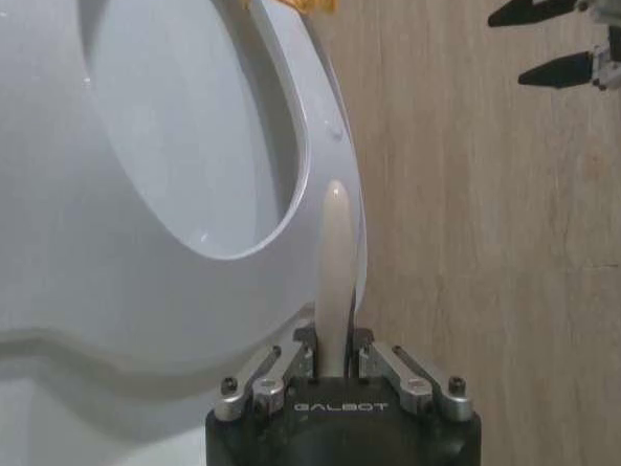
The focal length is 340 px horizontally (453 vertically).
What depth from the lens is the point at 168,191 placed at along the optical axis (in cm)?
30.3

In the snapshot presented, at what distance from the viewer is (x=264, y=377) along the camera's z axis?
5.39 inches

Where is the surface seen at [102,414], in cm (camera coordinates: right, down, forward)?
(-13.9, 9.1, 22.8)

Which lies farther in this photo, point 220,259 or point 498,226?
point 498,226

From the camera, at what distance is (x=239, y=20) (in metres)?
0.403

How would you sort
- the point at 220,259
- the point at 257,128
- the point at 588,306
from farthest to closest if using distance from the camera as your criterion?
the point at 588,306 → the point at 257,128 → the point at 220,259

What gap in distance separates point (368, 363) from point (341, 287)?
33 millimetres

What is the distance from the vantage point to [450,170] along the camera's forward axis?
63.5cm

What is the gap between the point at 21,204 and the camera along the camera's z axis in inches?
6.58

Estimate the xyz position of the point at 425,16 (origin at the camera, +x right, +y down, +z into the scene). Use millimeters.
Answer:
(242, -342, 699)

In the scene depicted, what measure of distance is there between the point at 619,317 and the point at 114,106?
64.1cm

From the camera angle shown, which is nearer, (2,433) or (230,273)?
(2,433)

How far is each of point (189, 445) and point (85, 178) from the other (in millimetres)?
170

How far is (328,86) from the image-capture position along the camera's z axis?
1.373 ft

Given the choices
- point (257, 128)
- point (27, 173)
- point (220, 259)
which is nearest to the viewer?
point (27, 173)

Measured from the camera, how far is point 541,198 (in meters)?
0.530

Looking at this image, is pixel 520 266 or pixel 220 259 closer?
pixel 220 259

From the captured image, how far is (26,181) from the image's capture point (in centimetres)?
16.7

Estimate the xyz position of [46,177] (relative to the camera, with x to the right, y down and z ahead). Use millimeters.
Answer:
(-135, -21, 174)

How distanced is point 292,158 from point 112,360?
0.771 feet

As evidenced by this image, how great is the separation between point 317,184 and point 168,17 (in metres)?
0.200

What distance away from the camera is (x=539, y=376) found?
51.5 centimetres

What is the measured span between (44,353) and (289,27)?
340mm
